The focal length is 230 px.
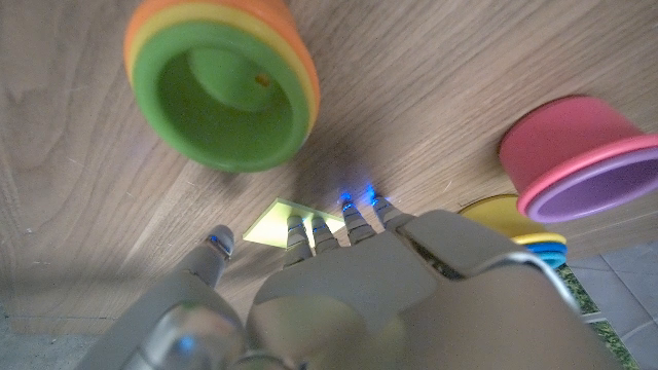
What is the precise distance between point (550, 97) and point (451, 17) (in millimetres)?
78

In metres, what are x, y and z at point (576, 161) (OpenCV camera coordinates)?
(0.114, -0.012, 0.104)

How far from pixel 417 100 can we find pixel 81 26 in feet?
0.46

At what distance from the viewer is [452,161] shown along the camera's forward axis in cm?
15.3

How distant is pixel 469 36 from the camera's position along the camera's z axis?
96 mm

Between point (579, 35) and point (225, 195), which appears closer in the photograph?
point (579, 35)

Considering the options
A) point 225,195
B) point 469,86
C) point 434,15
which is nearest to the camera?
point 434,15

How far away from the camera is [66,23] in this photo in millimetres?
82

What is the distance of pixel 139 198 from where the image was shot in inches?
6.02

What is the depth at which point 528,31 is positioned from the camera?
0.319 feet

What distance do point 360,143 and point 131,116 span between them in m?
0.12

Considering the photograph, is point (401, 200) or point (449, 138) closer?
point (449, 138)

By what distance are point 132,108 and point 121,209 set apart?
8.6cm

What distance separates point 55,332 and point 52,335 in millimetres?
25

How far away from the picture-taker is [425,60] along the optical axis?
102 mm

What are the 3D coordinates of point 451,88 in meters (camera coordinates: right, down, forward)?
(0.063, -0.046, 0.113)

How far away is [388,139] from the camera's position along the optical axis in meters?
0.13

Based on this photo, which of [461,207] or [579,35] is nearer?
[579,35]

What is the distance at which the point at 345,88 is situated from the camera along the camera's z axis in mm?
109

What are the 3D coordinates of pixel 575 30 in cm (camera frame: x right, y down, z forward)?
(10.7, -6.3, 9.9)

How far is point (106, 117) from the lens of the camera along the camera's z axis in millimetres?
109

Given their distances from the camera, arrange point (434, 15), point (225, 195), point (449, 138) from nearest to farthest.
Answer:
point (434, 15) → point (449, 138) → point (225, 195)

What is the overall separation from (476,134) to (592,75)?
53mm
